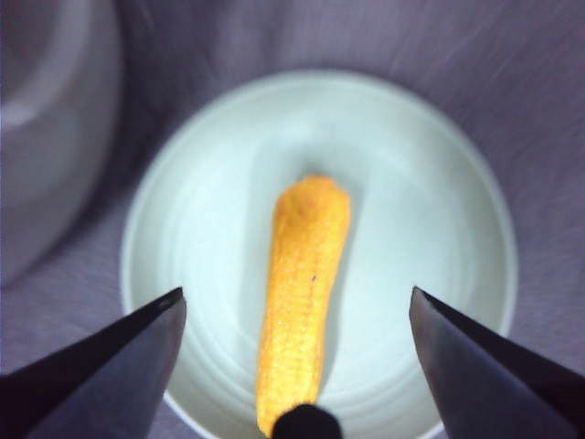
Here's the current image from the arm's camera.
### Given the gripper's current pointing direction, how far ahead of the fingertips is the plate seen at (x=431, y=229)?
Roughly 9.9 cm

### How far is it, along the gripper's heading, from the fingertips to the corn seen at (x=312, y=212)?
Roughly 6.9 cm

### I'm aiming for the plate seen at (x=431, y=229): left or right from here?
Right

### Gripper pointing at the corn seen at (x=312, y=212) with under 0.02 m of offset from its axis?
Yep

